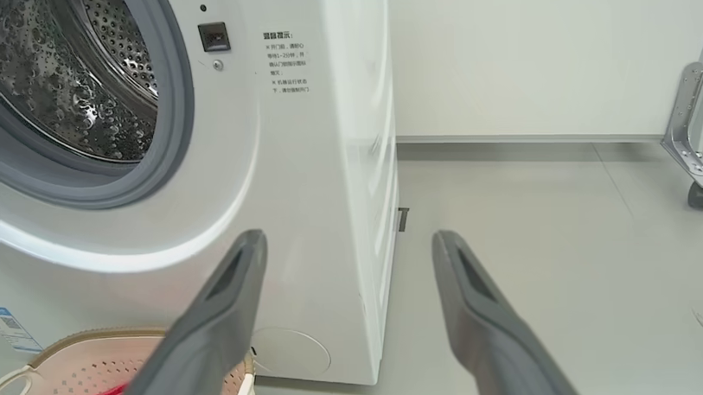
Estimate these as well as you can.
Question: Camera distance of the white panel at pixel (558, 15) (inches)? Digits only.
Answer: 31.4

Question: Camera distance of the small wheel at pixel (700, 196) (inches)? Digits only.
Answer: 30.8

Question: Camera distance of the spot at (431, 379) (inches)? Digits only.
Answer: 21.5

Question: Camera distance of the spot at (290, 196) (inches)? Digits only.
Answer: 14.7

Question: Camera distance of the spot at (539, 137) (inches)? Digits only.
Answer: 36.8

